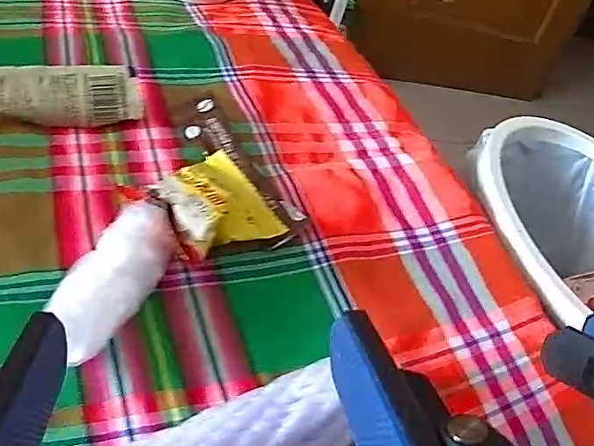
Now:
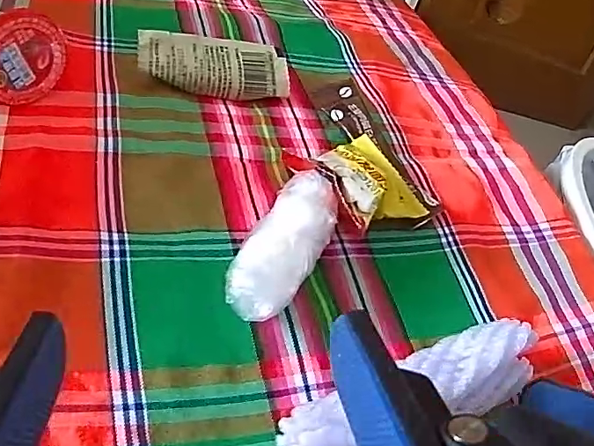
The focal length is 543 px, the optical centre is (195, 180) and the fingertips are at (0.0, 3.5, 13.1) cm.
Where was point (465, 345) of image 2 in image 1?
[302, 383]
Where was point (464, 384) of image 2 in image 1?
[284, 433]
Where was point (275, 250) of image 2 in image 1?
[90, 290]
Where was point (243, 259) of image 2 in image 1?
[56, 302]
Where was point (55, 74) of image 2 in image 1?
out of view
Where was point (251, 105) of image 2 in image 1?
[104, 130]
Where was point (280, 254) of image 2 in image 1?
[94, 294]
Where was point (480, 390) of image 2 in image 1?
[314, 438]
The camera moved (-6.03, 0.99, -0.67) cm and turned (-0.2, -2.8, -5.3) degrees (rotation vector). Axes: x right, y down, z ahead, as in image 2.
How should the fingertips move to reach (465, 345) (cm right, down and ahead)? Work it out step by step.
Match in image 1: (302, 383)
Lens distortion: too large to triangulate
Depth ≈ 17.0 cm
Right of the camera ≈ 9.6 cm
Down from the camera ≈ 5.9 cm
From the fingertips = (right, down, depth) - fingertips = (9.6, 5.9, 17.0) - (0.0, 3.5, 13.1) = (9.6, 2.4, 3.9) cm
Between the fingers? no
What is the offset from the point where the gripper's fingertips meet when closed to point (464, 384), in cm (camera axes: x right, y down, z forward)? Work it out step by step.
Match in image 1: (284, 433)
Lens distortion: too large to triangulate
Depth ≈ 15.7 cm
Right of the camera ≈ 9.0 cm
Down from the camera ≈ 6.9 cm
From the fingertips = (right, down, depth) - fingertips = (9.0, 6.9, 15.7) - (0.0, 3.5, 13.1) = (9.0, 3.4, 2.6) cm
Between the fingers? no
